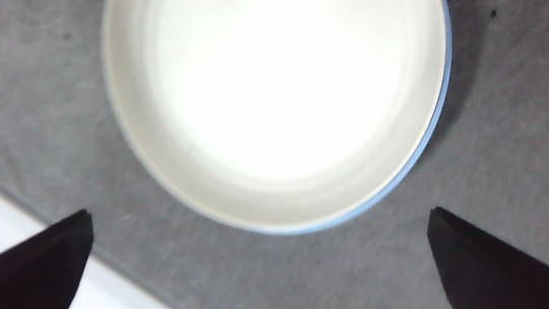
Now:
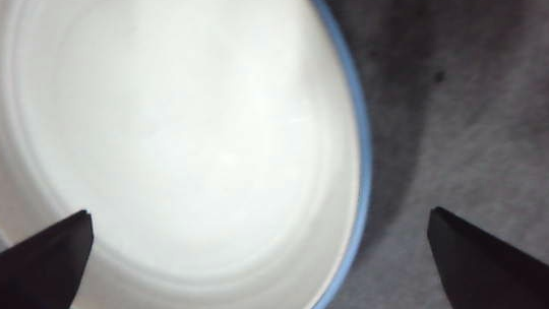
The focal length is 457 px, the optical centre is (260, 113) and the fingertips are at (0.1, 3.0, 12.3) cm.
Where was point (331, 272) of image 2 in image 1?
[405, 160]
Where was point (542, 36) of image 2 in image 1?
out of view
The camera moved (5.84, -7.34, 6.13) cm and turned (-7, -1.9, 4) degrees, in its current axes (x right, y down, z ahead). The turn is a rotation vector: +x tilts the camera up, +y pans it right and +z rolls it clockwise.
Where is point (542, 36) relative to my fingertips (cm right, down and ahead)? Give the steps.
Same point in image 1: out of view, so can't triangulate
Estimated depth ≈ 14.1 cm
Right of the camera = (x - centre x) · depth / focal length = (542 - 260) · 14.1 / 457 = 8.7 cm
Down from the camera = (y - centre y) · depth / focal length = (36 - 113) · 14.1 / 457 = -2.4 cm
Offset = (right, down, depth) - fingertips = (8.7, -2.4, 14.1) - (0.1, 3.0, 12.3) = (8.6, -5.4, 1.8) cm
Would closing now pinch that exact spot? no
